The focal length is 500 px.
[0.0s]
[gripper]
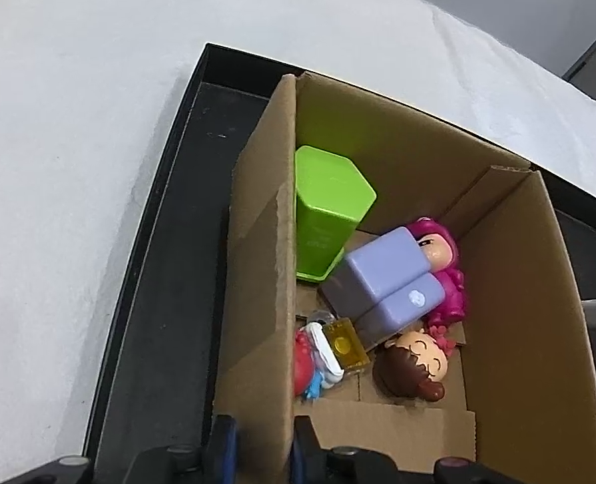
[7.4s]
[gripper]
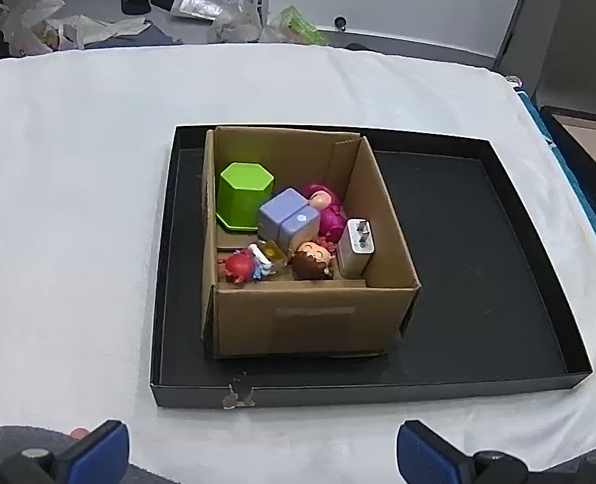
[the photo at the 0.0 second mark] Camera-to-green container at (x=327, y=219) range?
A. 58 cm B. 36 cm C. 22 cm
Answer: C
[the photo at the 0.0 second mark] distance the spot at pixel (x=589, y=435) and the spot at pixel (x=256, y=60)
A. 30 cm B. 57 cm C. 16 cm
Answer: A
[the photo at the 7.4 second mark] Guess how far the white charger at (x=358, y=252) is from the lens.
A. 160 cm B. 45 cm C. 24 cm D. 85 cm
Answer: B
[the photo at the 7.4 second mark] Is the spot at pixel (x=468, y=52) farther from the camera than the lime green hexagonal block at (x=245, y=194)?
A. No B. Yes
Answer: B
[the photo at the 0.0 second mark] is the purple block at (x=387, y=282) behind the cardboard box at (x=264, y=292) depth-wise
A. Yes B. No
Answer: A
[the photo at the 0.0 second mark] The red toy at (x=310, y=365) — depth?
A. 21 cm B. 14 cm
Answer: A
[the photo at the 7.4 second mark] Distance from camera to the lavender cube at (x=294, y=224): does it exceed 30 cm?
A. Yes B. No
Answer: A
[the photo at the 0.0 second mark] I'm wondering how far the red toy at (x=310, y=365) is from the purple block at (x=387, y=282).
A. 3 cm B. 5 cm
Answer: B
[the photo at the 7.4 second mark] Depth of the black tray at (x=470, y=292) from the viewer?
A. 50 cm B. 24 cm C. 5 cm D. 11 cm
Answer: A
